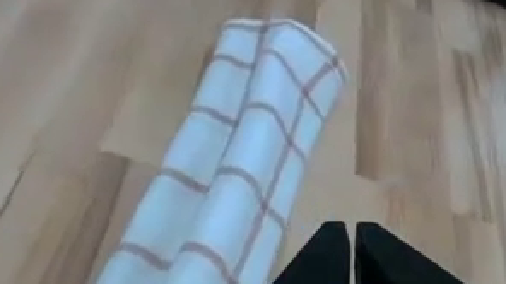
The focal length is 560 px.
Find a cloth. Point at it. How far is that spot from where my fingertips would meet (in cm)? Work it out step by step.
Where the fingertips would meet: pixel (356, 252), depth ≈ 11.0 cm
Cloth: pixel (182, 281), depth ≈ 33.0 cm
Forward = object depth - fingertip depth = 33.0 - 11.0 = 22.0 cm
Right of the fingertips ≈ -8.4 cm
Down from the fingertips ≈ 5.6 cm
Straight-line distance = √(forward² + right² + down²) = √(22.0² + (-8.4)² + 5.6²) = 24.2 cm
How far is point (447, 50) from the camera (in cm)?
61.2
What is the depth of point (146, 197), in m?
0.36
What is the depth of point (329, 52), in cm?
47.7
